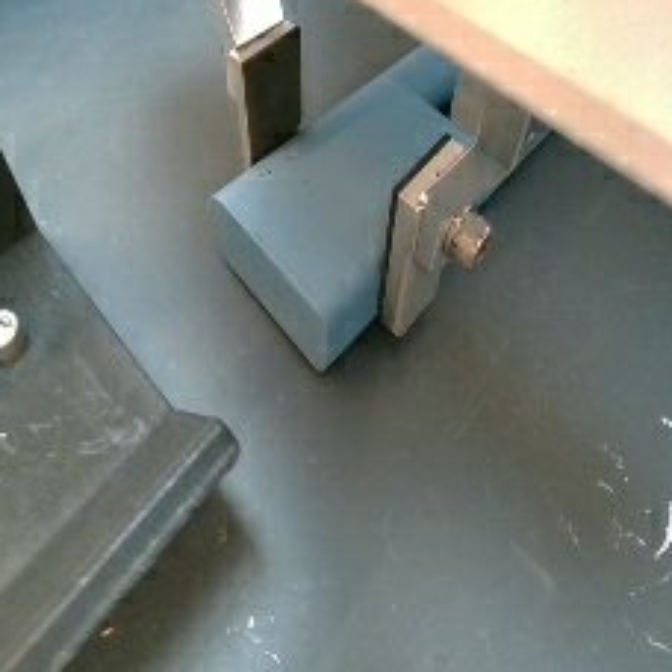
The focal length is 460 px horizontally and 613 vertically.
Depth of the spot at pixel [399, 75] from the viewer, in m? 0.167 meters
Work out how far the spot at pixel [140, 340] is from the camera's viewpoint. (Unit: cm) 13.4 centimeters
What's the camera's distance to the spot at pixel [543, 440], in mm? 130 millimeters
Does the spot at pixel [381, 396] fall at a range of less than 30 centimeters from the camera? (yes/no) Yes
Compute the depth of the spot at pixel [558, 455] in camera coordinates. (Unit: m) 0.128 meters
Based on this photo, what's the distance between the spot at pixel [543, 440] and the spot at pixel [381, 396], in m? 0.045 meters
